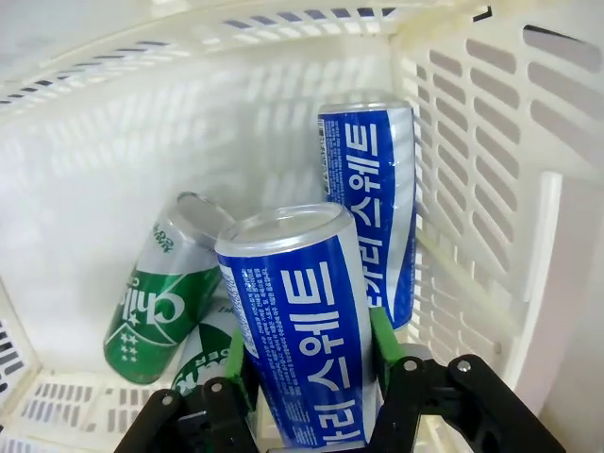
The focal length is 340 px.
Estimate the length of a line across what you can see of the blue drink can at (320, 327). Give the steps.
Actual span ≈ 4.8 cm
Edge pixels: (243, 339), (369, 320)
Span in pixels = √((369 − 243)² + (339 − 320)²) = 127 px
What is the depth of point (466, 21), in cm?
10.3
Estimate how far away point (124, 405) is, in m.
0.227
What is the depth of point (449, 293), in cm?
16.5
